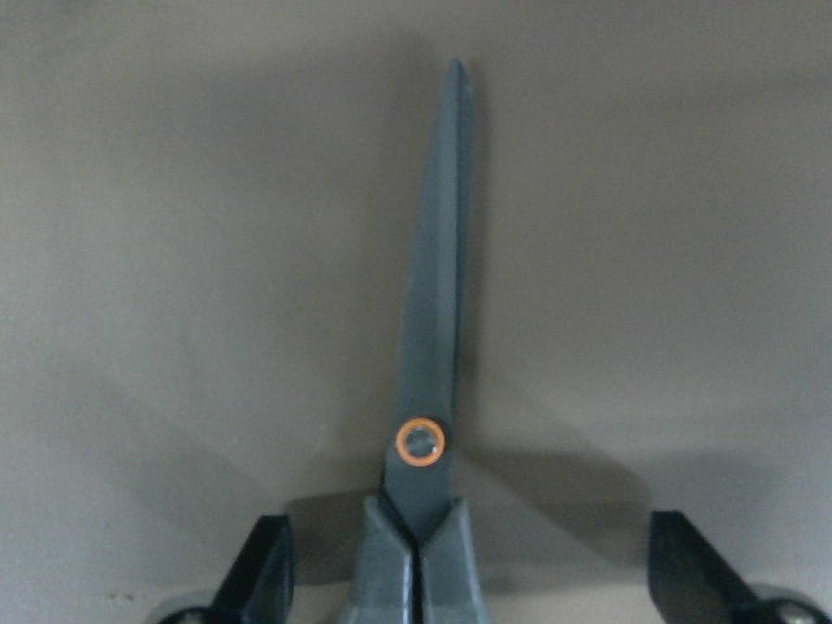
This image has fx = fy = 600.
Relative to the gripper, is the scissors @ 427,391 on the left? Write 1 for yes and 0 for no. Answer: 1
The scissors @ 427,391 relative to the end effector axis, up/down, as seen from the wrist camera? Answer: Target offset 1.7 inches up.
